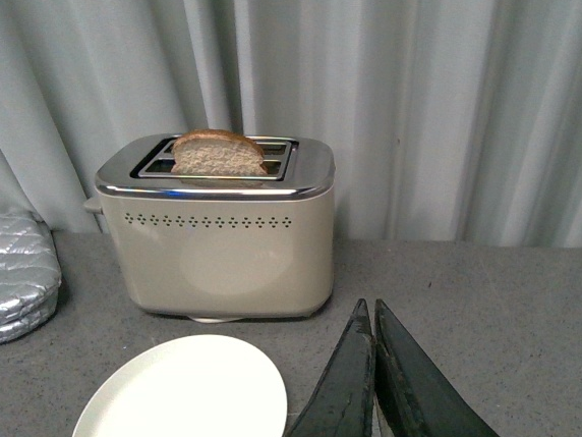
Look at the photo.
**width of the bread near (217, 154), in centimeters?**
4.7 centimeters

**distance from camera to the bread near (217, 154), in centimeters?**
40.8 centimeters

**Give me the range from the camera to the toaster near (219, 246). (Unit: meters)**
0.420 meters

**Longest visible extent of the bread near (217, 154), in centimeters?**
9.3 centimeters

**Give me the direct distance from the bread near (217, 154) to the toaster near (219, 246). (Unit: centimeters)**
9.4 centimeters

